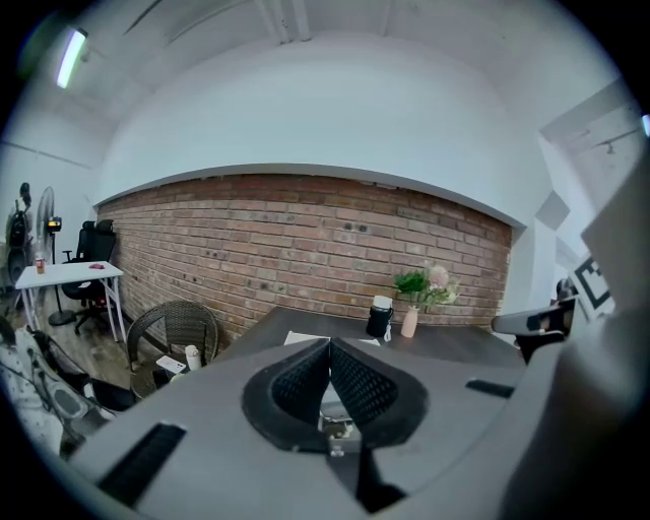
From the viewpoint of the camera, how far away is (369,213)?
27.91 inches

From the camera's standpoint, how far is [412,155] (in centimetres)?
54.6

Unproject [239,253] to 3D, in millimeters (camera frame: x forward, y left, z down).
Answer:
(756, 473, -38)

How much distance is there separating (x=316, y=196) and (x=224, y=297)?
0.749 m

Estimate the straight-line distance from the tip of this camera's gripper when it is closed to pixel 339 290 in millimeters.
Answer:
630

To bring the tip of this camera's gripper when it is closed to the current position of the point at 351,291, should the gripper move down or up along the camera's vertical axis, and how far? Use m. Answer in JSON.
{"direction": "down", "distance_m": 0.100}

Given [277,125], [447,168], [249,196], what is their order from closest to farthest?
[447,168] < [277,125] < [249,196]

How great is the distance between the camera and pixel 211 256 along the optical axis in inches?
30.22

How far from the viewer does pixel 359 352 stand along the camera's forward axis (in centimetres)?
8.0

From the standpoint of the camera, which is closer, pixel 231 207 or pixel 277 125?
pixel 277 125

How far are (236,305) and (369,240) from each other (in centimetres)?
79.2

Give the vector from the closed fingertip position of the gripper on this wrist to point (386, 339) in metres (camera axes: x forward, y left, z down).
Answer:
(0.424, -0.221, 0.255)

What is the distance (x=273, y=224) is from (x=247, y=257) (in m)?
0.223

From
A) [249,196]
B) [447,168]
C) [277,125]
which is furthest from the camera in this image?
[249,196]

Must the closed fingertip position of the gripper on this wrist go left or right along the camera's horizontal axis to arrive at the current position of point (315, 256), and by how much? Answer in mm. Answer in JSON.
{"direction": "left", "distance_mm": 66}

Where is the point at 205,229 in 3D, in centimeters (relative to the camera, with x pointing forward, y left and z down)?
(76.7, 72.8, -18.8)

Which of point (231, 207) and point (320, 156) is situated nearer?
point (320, 156)

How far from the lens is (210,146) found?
0.613m

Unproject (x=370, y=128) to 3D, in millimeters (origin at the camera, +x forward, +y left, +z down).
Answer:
(552, -193, -597)

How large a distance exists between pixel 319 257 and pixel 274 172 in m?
0.480

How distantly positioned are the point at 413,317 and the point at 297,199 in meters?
0.764

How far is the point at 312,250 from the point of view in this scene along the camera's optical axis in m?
0.732

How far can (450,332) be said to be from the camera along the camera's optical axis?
0.602 metres

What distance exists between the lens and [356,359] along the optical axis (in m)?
0.075

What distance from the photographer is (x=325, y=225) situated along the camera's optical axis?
2.376 feet

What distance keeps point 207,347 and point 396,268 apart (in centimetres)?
109.2
